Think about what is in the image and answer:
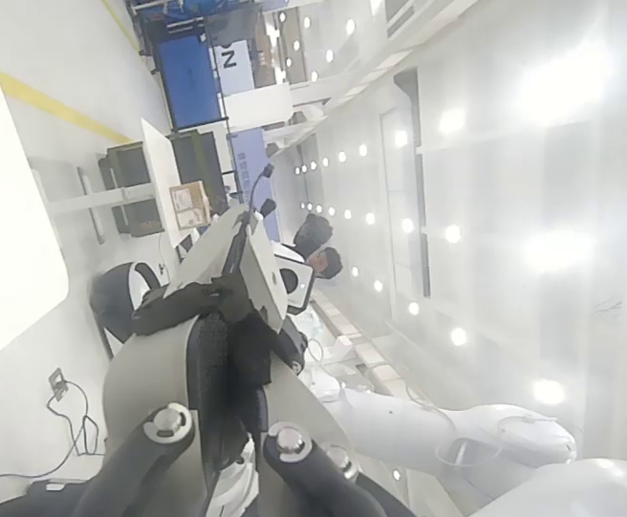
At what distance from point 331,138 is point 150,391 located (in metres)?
7.53

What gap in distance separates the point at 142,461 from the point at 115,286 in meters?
2.37

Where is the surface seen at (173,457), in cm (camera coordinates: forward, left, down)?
(7.8, 2.9, 4.1)

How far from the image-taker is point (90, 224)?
97.94 inches

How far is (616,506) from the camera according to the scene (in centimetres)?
35.1

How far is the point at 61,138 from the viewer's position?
2.46 meters

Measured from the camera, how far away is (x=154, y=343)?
4.76 inches

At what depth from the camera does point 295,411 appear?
105mm

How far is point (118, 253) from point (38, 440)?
1.68 metres

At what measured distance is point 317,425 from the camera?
101mm

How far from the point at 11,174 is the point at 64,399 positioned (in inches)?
59.18

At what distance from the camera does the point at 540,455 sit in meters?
0.51

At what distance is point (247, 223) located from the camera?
0.16 metres

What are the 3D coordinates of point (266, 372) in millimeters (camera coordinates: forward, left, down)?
(121, 15, 34)

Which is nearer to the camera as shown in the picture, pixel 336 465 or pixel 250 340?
pixel 336 465

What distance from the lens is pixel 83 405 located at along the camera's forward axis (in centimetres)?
178.3

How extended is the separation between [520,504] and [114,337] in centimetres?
236.2

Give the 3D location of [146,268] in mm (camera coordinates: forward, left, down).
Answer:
(2354, 983, 66)
